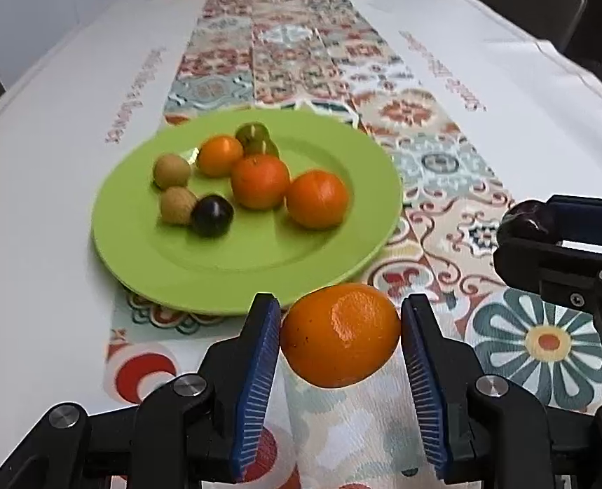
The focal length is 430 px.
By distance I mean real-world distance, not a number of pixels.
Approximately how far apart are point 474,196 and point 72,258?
0.301 meters

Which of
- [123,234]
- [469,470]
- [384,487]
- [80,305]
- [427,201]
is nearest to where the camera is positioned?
[469,470]

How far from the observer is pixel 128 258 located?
0.831 ft

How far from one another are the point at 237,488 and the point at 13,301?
19.6 cm

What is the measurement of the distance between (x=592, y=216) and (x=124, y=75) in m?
0.557

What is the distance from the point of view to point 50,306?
247 millimetres

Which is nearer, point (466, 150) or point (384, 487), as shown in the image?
point (384, 487)

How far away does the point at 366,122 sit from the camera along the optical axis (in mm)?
391

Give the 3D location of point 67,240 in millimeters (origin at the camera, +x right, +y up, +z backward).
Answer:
(-176, -1, -291)

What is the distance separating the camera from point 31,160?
1.226 ft

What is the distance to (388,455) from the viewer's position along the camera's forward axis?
0.595 ft

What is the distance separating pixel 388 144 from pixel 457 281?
0.156 meters

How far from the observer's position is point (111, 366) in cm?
21.9

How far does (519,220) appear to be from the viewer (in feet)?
0.482

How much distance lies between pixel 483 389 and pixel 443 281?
0.603ft

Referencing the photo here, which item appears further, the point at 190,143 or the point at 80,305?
the point at 190,143

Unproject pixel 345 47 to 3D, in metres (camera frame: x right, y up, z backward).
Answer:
(0.057, 0.265, -0.539)

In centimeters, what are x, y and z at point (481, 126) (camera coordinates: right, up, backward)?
(17.7, 11.4, -38.4)

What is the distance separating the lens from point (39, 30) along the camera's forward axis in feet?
4.161

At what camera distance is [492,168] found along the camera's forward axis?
33.4 centimetres

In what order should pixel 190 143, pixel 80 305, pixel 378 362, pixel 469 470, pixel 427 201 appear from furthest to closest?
pixel 190 143, pixel 427 201, pixel 80 305, pixel 378 362, pixel 469 470

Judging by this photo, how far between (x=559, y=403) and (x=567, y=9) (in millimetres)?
676
